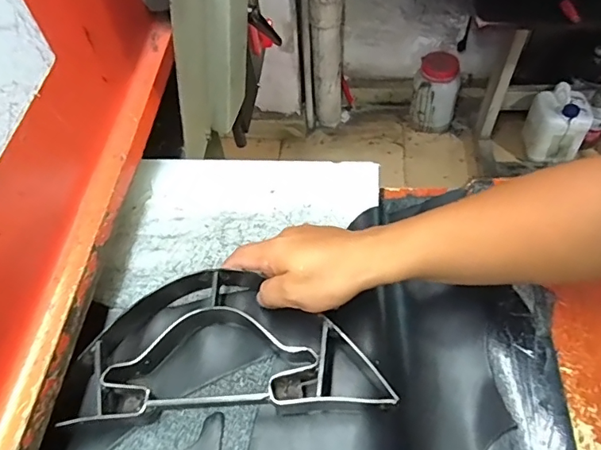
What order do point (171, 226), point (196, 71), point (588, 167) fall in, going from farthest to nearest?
point (196, 71)
point (171, 226)
point (588, 167)

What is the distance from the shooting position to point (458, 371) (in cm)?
42.5

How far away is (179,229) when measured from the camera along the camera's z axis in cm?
50.2

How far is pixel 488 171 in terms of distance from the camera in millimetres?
1901

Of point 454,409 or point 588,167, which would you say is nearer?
point 588,167

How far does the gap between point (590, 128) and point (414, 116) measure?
25.06 inches

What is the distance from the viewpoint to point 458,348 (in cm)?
43.7

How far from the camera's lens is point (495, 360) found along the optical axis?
1.379 feet

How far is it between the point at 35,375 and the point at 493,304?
1.255 feet

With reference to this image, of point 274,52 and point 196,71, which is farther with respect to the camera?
point 274,52

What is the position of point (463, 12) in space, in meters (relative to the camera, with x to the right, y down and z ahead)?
(0.600, -0.784, 1.798)

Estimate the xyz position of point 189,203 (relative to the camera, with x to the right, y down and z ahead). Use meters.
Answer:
(-0.119, -0.023, 0.521)

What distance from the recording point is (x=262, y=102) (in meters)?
1.920

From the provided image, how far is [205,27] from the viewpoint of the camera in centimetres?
56.5

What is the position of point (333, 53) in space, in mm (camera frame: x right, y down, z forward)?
(125, -646, 1839)

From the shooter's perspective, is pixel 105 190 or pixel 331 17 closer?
pixel 105 190

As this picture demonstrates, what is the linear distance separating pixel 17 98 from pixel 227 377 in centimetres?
26.6

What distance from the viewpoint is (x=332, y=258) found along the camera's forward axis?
1.213ft

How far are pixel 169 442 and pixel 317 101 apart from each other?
5.760ft

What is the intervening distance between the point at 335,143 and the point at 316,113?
5.82 inches

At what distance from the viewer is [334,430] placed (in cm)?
37.6

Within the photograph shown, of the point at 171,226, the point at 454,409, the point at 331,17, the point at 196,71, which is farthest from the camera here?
the point at 331,17

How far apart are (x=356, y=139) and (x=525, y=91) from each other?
2.170 feet
